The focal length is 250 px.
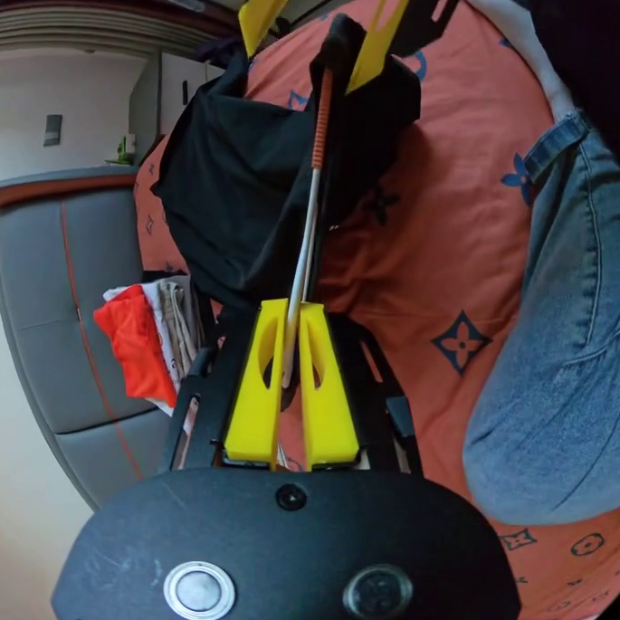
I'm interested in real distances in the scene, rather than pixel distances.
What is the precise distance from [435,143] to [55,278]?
1167mm

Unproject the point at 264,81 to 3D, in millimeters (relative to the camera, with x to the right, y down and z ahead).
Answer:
(-67, -391, 319)

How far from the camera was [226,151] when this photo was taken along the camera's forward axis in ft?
1.29

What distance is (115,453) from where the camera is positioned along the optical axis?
80.5cm

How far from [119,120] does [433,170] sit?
152.5cm

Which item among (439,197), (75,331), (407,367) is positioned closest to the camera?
(439,197)

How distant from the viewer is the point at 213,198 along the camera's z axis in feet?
1.44

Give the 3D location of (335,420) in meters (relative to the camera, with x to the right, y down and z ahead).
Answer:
(0.008, 0.033, 0.072)

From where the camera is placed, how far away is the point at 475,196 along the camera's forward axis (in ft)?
0.73

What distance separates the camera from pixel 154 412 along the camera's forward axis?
0.94 meters

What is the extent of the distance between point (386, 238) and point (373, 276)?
0.171 feet

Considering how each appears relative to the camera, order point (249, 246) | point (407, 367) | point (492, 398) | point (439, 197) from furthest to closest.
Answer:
point (249, 246), point (407, 367), point (439, 197), point (492, 398)

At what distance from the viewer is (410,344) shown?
1.013ft

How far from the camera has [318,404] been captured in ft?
0.25

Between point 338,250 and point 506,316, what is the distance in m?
0.22

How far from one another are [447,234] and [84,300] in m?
1.12

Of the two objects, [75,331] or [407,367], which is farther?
[75,331]

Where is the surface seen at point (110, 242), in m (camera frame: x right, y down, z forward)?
(-0.778, -0.264, 0.776)

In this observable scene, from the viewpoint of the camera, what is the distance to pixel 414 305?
29.6 centimetres

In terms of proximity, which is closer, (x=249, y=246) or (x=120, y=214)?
(x=249, y=246)

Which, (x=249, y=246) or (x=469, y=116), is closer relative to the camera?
(x=469, y=116)

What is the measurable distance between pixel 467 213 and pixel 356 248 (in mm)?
145

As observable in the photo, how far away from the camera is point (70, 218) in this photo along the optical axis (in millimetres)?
649
